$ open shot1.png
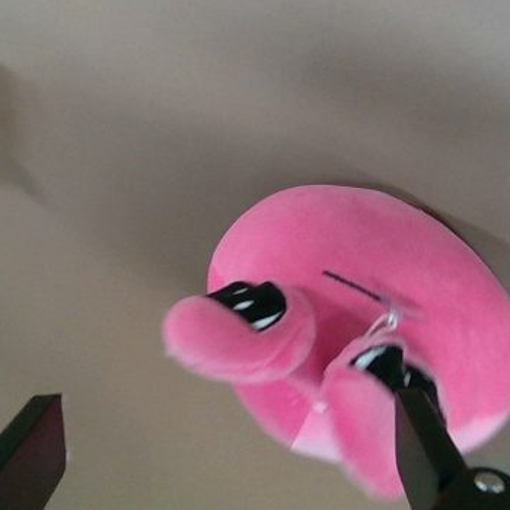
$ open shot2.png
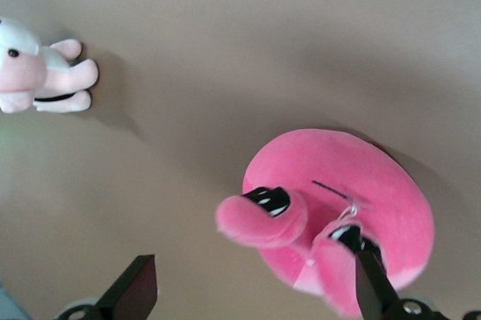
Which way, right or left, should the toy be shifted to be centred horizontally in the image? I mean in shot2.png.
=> left
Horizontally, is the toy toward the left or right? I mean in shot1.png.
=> right
